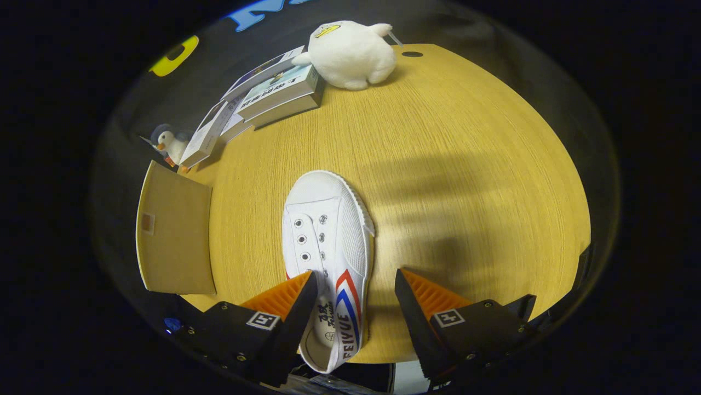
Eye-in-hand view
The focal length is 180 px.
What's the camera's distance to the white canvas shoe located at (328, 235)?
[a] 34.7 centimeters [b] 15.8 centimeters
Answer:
[b] 15.8 centimeters
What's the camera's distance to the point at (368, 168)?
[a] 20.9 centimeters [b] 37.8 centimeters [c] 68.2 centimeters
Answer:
[a] 20.9 centimeters
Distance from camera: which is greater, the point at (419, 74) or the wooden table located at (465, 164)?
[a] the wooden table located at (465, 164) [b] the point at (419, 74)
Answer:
[b] the point at (419, 74)
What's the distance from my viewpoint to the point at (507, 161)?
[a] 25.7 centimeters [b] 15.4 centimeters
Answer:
[b] 15.4 centimeters
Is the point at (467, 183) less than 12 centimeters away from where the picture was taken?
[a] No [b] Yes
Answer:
[a] No
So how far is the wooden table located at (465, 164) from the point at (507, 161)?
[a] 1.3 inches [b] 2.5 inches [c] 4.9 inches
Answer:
[b] 2.5 inches
